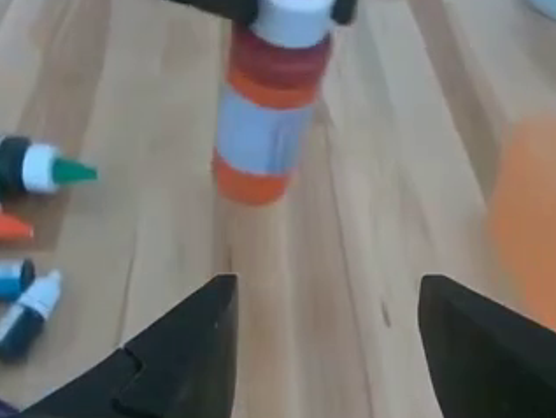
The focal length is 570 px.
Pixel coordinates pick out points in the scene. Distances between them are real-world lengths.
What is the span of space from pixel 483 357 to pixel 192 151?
12.40 inches

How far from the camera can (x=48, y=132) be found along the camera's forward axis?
37.9 centimetres

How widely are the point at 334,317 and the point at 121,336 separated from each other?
109 millimetres

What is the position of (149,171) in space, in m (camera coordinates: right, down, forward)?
(-0.081, -0.024, 0.362)

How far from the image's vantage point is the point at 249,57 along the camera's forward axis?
0.583 ft

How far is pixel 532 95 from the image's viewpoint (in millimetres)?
452

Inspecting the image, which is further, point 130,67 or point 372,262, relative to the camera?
point 130,67

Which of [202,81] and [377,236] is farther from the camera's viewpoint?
[202,81]

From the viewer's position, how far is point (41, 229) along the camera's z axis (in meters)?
0.33

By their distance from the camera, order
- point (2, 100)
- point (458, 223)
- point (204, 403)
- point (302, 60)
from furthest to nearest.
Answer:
point (2, 100), point (458, 223), point (302, 60), point (204, 403)

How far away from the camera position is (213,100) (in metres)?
0.41

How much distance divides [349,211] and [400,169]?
0.06 metres

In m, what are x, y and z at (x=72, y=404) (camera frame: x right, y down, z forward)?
(-0.022, 0.021, 0.061)

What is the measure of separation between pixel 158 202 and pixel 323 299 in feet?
0.38

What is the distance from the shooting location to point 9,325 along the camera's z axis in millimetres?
266

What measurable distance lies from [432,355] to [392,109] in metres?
0.35

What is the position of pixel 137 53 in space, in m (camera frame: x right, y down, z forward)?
(-0.110, -0.121, 0.445)

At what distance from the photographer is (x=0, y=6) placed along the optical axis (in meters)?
0.47

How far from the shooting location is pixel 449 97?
44.2 centimetres

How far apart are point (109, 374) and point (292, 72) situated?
0.13 metres

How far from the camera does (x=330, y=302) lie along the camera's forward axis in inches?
12.21

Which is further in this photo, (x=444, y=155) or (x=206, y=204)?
(x=444, y=155)

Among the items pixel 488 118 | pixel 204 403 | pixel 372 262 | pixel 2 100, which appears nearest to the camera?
pixel 204 403
